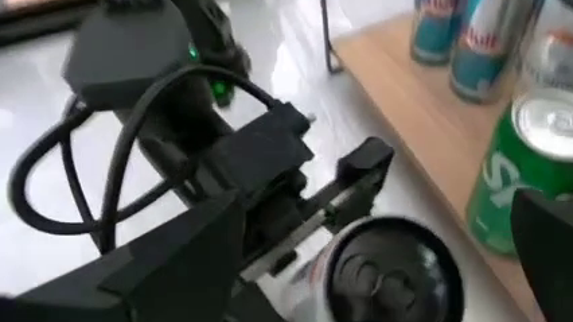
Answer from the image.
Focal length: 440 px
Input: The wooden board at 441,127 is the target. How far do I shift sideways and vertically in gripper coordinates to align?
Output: 8.6 cm to the right; 7.5 cm down.
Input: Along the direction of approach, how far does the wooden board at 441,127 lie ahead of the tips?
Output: 29.1 cm.
